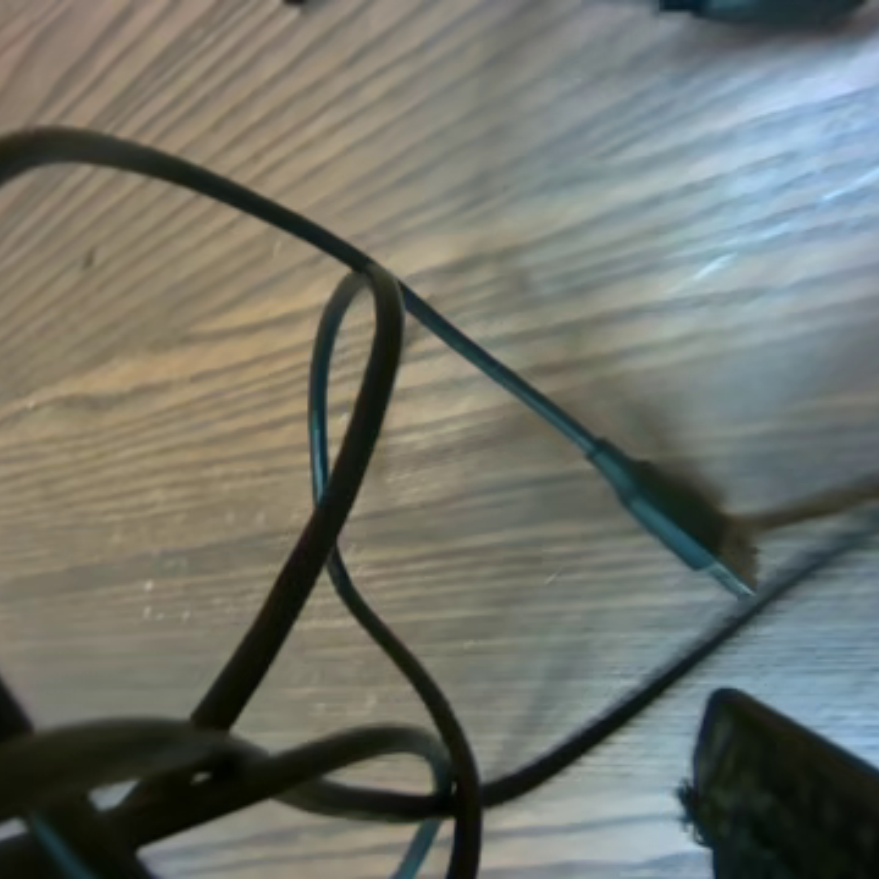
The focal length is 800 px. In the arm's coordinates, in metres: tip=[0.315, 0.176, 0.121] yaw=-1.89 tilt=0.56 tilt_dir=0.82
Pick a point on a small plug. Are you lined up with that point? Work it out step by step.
Small plug: at (665, 501)
Spot straight below the gripper: (591, 481)
Error right in the image ~ 0.019 m
Error up in the image ~ -0.001 m
Image right, in the arm's axes = (cos(yaw), sin(yaw)) = (cos(-1.89), sin(-1.89)) = (-0.314, -0.949)
Image up, in the arm's axes = (-sin(yaw), cos(yaw)) = (0.949, -0.314)
Move = error right * image right + error up * image up = 0.019 * (-0.314, -0.949) + (-0.001) * (0.949, -0.314) = (-0.007, -0.018) m
New position = tip + move = (0.315, 0.176) + (-0.007, -0.018) = (0.308, 0.158) m
Distance to move = sqrt((-0.007)**2 + (-0.018)**2) = 0.019 m
Lined up (within 0.02 m)? 0.019 < 0.02, so yes
